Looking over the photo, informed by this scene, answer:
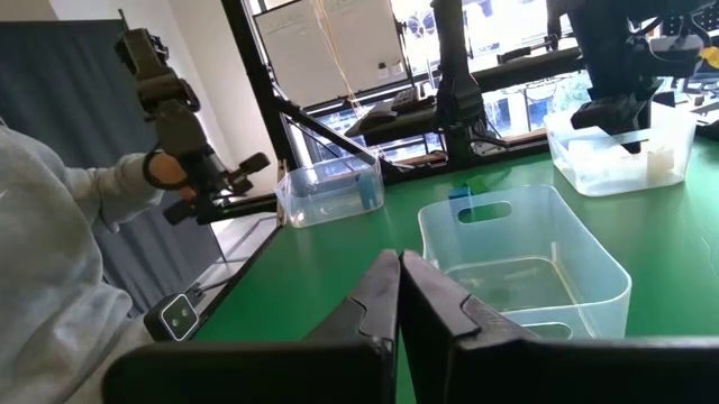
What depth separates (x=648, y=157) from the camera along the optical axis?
0.453 m

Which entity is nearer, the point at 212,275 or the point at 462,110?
the point at 462,110

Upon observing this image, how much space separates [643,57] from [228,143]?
3457 millimetres

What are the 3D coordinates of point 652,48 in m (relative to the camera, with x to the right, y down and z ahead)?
(0.325, -0.178, 0.416)

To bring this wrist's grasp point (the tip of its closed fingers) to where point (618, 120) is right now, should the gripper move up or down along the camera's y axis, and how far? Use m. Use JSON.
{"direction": "up", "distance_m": 0.115}

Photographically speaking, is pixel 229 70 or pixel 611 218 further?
pixel 229 70

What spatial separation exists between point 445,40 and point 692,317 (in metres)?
0.548

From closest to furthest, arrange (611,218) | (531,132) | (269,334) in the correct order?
(269,334) → (611,218) → (531,132)

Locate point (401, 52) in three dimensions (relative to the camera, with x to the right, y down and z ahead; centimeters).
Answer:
(27.8, -124.5, 299.5)

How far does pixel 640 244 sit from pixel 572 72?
0.779 m

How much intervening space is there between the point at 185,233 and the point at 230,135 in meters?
1.202

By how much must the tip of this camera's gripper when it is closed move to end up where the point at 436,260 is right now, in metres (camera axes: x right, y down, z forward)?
(0.066, 0.045, 0.299)

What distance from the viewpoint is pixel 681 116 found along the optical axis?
453mm

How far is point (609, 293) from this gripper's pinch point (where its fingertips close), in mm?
211

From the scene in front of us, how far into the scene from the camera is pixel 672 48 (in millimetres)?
402

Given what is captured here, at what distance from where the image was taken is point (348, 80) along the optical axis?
3.141m

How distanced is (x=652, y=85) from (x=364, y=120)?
0.834 metres

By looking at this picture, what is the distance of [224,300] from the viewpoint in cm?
50.6

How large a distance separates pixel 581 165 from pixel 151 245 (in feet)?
8.011

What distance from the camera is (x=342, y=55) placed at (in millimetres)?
3068

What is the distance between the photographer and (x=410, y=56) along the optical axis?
10.342 ft

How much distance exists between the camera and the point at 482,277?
392mm

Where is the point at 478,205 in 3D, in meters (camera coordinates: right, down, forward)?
(0.121, 0.002, 0.402)

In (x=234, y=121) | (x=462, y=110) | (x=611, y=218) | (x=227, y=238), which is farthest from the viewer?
(x=234, y=121)

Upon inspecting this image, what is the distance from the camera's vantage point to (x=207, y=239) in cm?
274.3

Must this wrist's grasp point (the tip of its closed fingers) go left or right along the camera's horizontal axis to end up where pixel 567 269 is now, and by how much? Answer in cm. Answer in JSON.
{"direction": "right", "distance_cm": 17.9}

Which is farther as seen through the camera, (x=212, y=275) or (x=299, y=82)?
(x=299, y=82)
